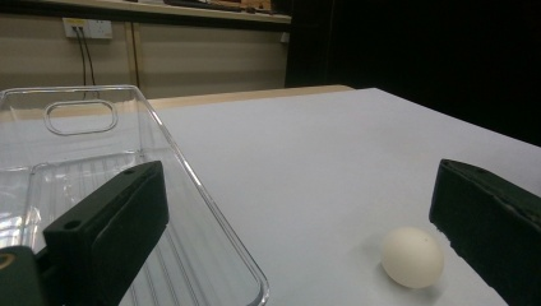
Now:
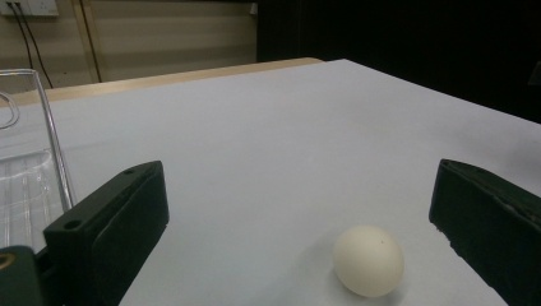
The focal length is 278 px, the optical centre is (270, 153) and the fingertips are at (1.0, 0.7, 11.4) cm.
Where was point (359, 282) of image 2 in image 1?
[406, 272]
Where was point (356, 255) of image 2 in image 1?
[403, 250]
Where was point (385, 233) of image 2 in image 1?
[427, 233]
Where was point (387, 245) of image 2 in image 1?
[430, 242]
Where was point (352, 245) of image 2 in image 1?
[400, 242]
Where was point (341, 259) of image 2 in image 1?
[389, 254]
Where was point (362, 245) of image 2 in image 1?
[409, 241]
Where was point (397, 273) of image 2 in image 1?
[439, 266]
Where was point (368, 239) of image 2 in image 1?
[413, 237]
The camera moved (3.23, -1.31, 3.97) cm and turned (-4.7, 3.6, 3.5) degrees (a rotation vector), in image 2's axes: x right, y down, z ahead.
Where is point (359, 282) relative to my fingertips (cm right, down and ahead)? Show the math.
Same point in image 1: (406, 272)
Lens distortion: small
Without the rotation = (406, 272) rotated by (4.7, -3.6, -3.5) degrees = (387, 236)
Disparity in y = 236 − 282 = -46 px
Pixels from centre = 236 − 153 = 83 px
Depth = (focal length × move down − pixels from centre × move ahead) / disparity = (278 × (-1.31) − 83 × 3.97) / (-46) = (-364.18 − 329.51) / (-46) = -693.69 / (-46) = 15.1 cm
Right of the camera = (x − centre x) × depth / focal length = (359 − 270) × 15.1 / 278 = 4.8 cm
Down from the camera = (y − centre y) × depth / focal length = (282 − 153) × 15.1 / 278 = 7.0 cm
Offset = (right, down, depth) − fingertips = (4.8, 7.0, 15.1) − (1.0, 0.7, 11.4) = (3.8, 6.3, 3.7) cm
Between the fingers? no
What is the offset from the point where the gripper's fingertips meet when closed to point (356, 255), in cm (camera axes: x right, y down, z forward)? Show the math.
Same point in image 1: (403, 250)
Lens distortion: small
Without the rotation = (403, 250) rotated by (4.7, -3.6, -3.5) degrees = (384, 216)
Disparity in y = 216 − 255 = -39 px
Pixels from centre = 216 − 153 = 63 px
Depth = (focal length × move down − pixels from centre × move ahead) / disparity = (278 × (-1.31) − 63 × 3.97) / (-39) = (-364.18 − 250.11) / (-39) = -614.29 / (-39) = 15.8 cm
Right of the camera = (x − centre x) × depth / focal length = (356 − 270) × 15.8 / 278 = 4.9 cm
Down from the camera = (y − centre y) × depth / focal length = (255 − 153) × 15.8 / 278 = 5.8 cm
Offset = (right, down, depth) − fingertips = (4.9, 5.8, 15.8) − (1.0, 0.7, 11.4) = (3.9, 5.1, 4.4) cm
Between the fingers? no
